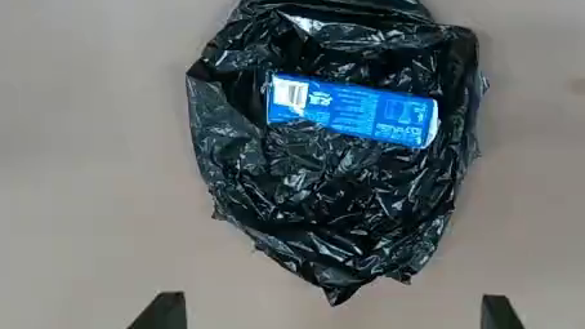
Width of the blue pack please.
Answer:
5.4 centimetres.
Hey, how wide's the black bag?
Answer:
32.7 centimetres.
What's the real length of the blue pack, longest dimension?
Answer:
18.4 centimetres.
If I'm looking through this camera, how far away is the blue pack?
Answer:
53.7 centimetres.
